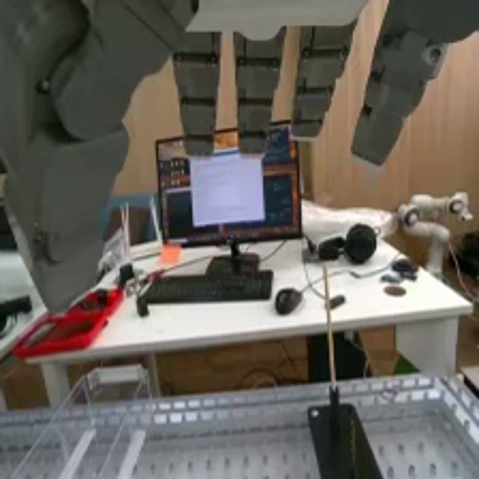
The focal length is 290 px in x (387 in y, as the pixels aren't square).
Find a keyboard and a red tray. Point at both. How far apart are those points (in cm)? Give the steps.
Keyboard: pixel (210, 287), depth ≈ 96.8 cm
Red tray: pixel (73, 328), depth ≈ 83.5 cm
Gap in the image plane ≈ 38.6 cm
Depth gap = 96.8 - 83.5 = 13.3 cm
Distance = sqrt(gap in the image plane^2 + depth gap^2) = sqrt(38.6^2 + 13.3^2) = 40.8 cm
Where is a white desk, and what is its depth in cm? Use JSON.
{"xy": [204, 330], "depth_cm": 78.3}
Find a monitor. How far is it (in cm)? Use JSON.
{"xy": [229, 197], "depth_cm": 108.3}
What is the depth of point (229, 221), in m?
1.089
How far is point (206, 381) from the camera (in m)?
1.865
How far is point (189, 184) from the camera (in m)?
1.104
